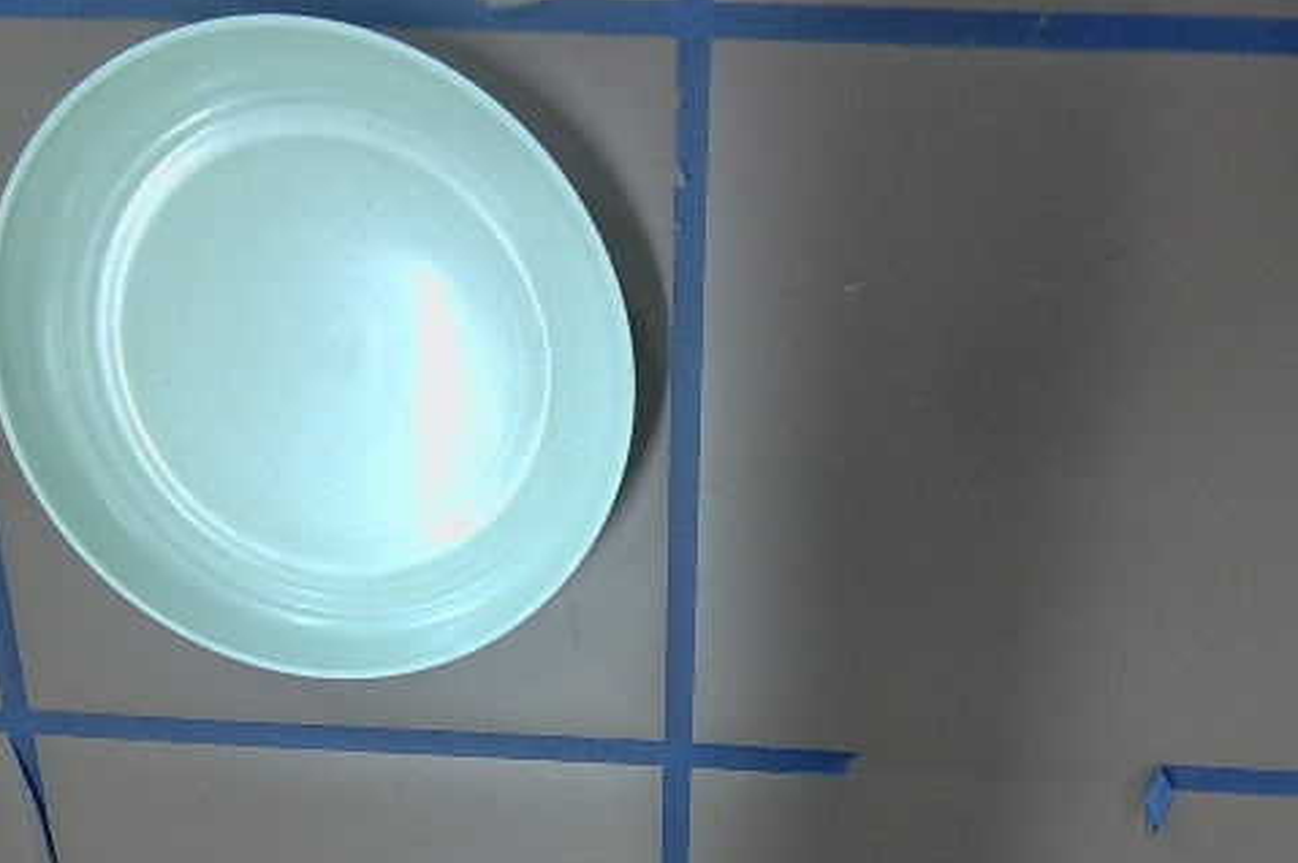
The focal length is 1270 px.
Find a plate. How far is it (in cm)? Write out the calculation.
Pixel: (305, 318)
Endpoints: (62, 103), (552, 592)
Span in pixels = sqrt((552 - 62)^2 + (592 - 103)^2) = 692 px
True span ≈ 19.5 cm
Depth = focal length * true span / span in pixels = 1270 * 19.5 / 692 = 35.8 cm
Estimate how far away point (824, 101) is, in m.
0.371
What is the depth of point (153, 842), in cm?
46.9
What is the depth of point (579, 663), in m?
0.437
